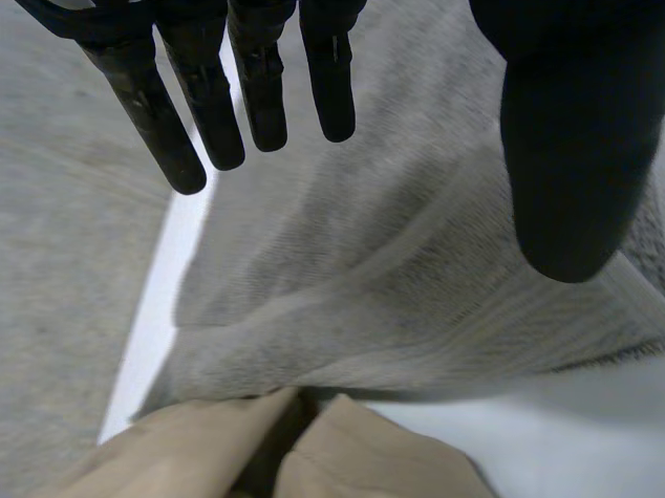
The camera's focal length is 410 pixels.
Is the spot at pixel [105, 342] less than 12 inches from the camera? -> No.
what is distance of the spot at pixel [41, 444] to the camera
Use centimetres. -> That's 48.3 centimetres.
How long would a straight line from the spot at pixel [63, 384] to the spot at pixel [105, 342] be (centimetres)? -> Around 6.5 centimetres.
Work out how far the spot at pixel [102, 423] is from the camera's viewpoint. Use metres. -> Roughly 0.525 metres from the viewpoint.
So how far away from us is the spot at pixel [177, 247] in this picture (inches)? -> That's 20.3 inches.
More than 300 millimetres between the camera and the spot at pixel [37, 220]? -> Yes.
